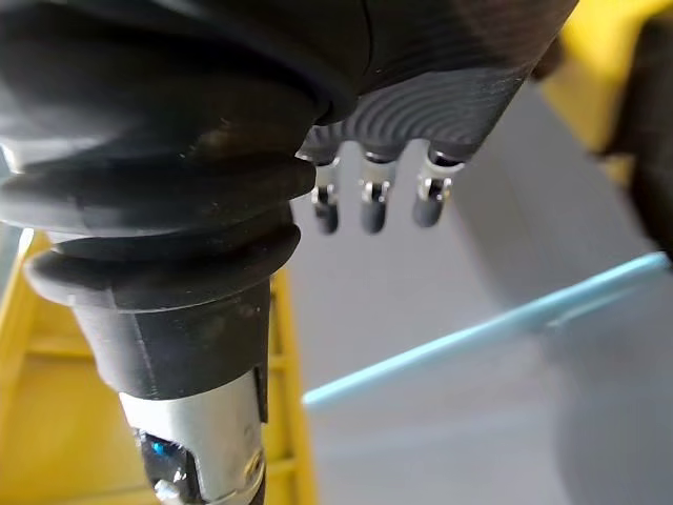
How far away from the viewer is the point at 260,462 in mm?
103

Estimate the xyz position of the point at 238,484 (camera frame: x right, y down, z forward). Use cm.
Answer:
(-2.8, 6.8, 9.9)

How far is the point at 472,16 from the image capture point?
6.9cm

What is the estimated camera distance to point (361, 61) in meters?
0.07

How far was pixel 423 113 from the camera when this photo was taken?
0.10m

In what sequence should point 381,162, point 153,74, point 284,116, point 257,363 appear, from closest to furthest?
1. point 153,74
2. point 284,116
3. point 257,363
4. point 381,162

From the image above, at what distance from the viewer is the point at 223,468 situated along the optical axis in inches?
3.73

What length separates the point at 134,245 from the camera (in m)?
0.06

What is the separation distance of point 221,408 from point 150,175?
0.224 ft

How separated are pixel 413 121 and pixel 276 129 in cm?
6.0

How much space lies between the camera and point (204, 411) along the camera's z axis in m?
0.09

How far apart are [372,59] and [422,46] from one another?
0.01m

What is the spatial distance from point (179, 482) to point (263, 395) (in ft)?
0.10

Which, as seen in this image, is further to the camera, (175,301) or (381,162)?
(381,162)

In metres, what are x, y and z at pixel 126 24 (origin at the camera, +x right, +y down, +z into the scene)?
(-0.026, -0.031, 0.041)

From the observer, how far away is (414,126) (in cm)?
10.8

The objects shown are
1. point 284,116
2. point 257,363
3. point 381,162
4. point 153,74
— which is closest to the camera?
point 153,74

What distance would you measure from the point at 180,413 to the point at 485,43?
122mm

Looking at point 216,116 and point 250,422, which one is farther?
point 250,422

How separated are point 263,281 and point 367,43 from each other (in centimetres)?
5.4

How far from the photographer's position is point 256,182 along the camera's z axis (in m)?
0.06

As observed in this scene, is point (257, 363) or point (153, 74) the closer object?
point (153, 74)

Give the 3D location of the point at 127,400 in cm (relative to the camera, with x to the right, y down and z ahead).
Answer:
(-5.1, 3.4, 8.1)
